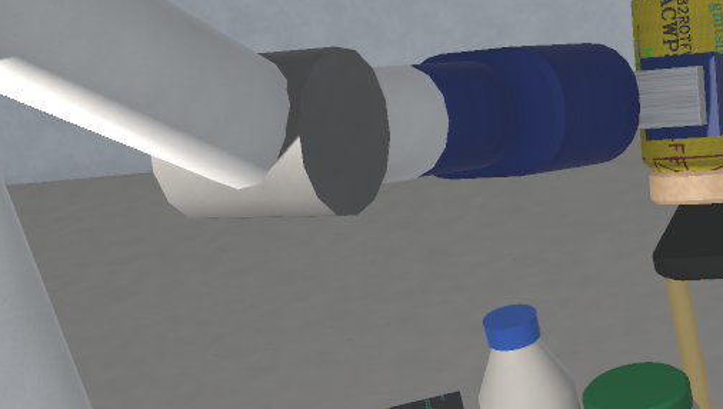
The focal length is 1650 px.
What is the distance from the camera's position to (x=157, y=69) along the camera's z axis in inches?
16.77

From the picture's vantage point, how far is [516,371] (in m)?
0.896

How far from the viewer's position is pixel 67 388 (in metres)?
0.366

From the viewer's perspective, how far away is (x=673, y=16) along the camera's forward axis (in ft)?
2.435

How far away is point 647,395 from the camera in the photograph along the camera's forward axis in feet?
2.825

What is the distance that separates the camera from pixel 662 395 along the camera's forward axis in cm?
85.7

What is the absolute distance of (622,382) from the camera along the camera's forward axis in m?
0.881

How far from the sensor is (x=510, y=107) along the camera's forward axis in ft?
1.985
